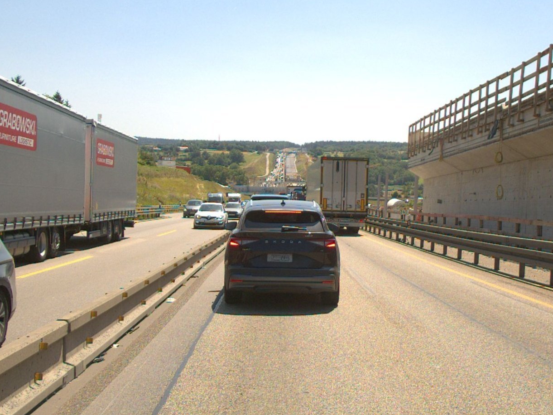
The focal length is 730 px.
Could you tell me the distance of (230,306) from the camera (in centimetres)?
1129

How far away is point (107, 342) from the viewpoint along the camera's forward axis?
7680mm

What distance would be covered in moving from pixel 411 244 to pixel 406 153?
18.1 meters

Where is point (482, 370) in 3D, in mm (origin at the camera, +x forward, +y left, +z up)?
(6906, -1957, -1475)

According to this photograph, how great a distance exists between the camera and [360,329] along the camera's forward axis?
9316 mm

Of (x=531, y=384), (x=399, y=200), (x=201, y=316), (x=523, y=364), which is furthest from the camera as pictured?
(x=399, y=200)

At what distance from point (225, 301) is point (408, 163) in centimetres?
3806

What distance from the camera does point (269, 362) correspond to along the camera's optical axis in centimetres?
715

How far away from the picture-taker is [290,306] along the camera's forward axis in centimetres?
1117

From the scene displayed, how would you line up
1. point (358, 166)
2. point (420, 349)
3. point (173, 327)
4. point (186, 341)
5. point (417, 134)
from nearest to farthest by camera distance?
point (420, 349), point (186, 341), point (173, 327), point (358, 166), point (417, 134)

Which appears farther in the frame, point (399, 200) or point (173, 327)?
point (399, 200)

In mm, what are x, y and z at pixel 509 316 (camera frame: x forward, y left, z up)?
(10581, -3397, -1508)

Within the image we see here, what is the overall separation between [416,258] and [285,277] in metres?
12.9

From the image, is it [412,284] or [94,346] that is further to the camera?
[412,284]

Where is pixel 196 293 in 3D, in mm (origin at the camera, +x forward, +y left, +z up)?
(12820, 1394, -1436)

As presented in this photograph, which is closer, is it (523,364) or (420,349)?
(523,364)

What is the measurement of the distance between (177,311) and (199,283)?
3.74 meters

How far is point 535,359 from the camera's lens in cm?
750

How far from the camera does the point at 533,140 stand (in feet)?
83.5

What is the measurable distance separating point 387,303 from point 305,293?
1870 millimetres

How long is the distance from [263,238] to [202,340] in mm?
2505

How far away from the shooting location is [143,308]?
10.0 meters

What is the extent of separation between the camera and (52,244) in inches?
785
